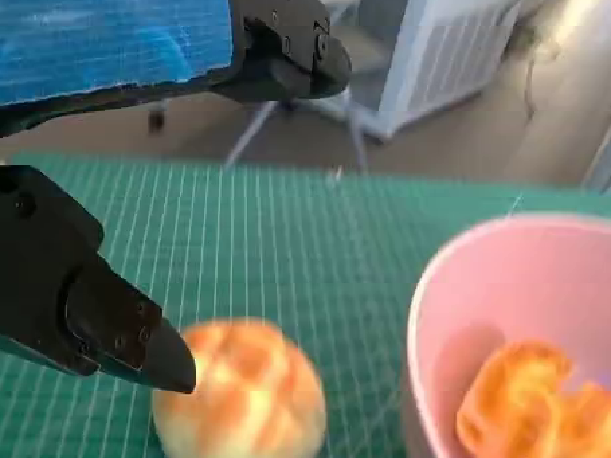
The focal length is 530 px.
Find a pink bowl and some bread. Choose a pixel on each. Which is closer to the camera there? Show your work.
Pink bowl: at (575, 282), depth ~ 25.6 cm
Bread: at (253, 417), depth ~ 21.2 cm
Compare the depths: 21.2 < 25.6
Closer: bread
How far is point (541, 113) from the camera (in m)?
1.730
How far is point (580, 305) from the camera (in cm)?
25.8
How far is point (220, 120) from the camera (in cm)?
160.2
